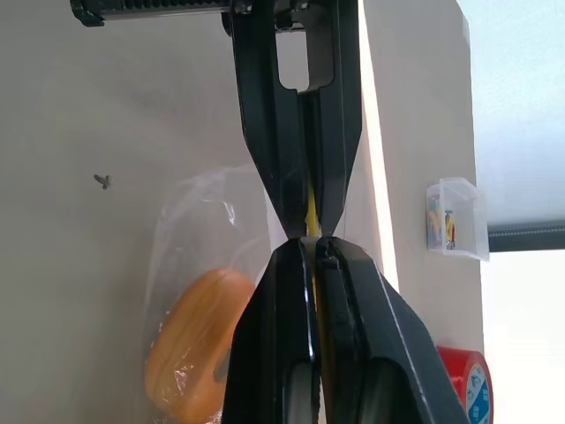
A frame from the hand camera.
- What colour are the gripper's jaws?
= Black
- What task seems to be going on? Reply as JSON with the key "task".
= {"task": "handling an item in a clear plastic bag with a gripper"}
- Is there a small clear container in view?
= Yes, on the right.
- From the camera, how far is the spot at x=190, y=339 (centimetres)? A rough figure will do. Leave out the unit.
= 18
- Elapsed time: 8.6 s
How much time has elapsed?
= The elapsed time is 8.6 s.
